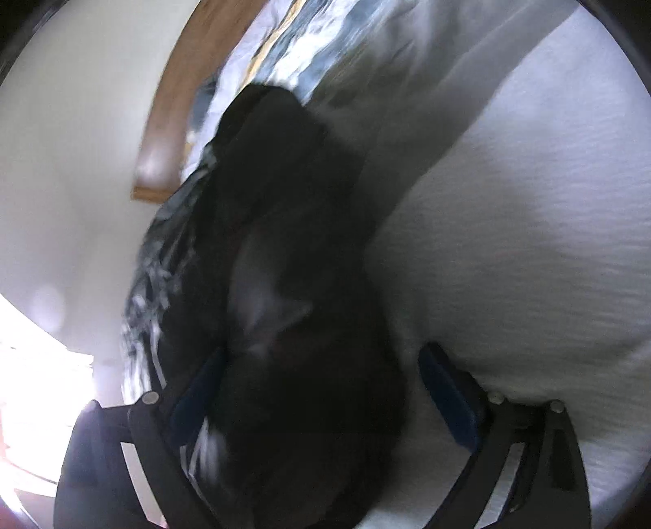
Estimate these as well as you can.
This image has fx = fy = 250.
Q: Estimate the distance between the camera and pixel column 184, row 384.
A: 0.073 m
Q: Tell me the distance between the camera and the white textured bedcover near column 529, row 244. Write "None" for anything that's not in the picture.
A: 0.061 m
